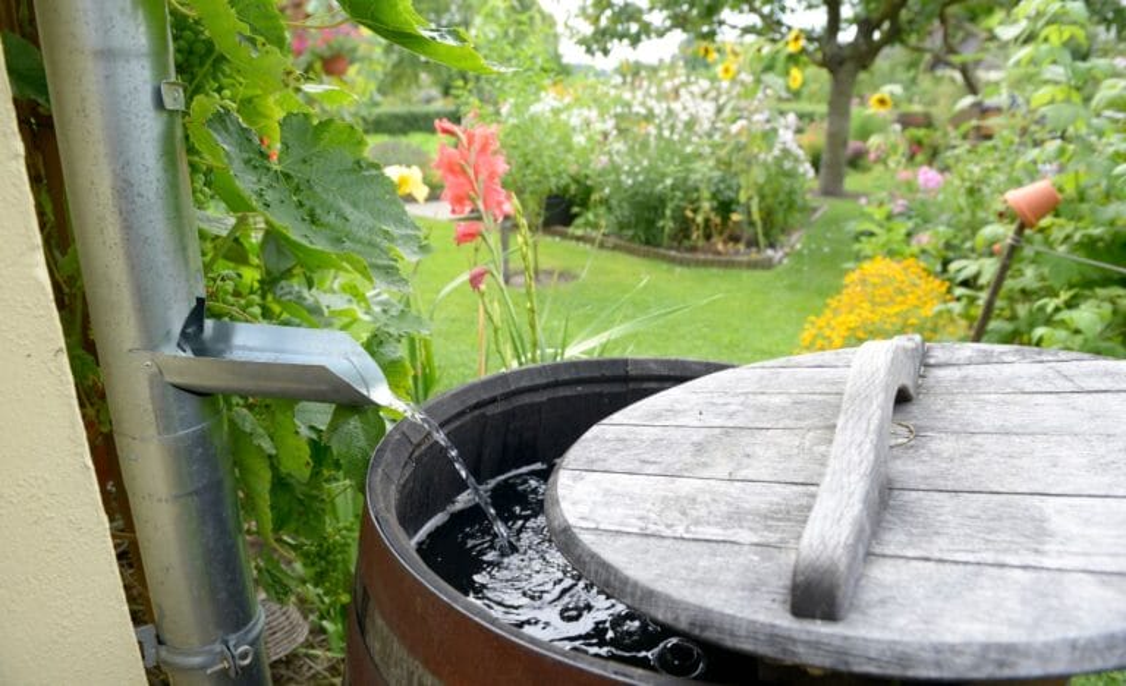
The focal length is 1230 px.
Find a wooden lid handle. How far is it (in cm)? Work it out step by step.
Position in the image: (852, 480)
Endpoints: (811, 617), (899, 336)
Size in the image = √((899 - 811)² + (617 - 336)²) = 294 px
True size ≈ 24.3 cm
Depth = focal length · true size / size in the image = 1230 · 24.3 / 294 = 101.7 cm
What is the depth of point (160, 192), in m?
1.08
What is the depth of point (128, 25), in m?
1.03
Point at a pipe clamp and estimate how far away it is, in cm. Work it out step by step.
Position in the image: (207, 654)
Endpoints: (144, 657), (257, 642)
Size in the image = √((257 - 144)² + (657 - 642)²) = 114 px
True size ≈ 11.2 cm
Depth = focal length · true size / size in the image = 1230 · 11.2 / 114 = 120.8 cm
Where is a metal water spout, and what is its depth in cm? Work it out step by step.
Position in the image: (274, 364)
Endpoints: (157, 355), (386, 381)
Size in the image = √((386 - 157)² + (381 - 355)²) = 230 px
True size ≈ 20.4 cm
Depth = focal length · true size / size in the image = 1230 · 20.4 / 230 = 109.1 cm
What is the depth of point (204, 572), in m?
1.18
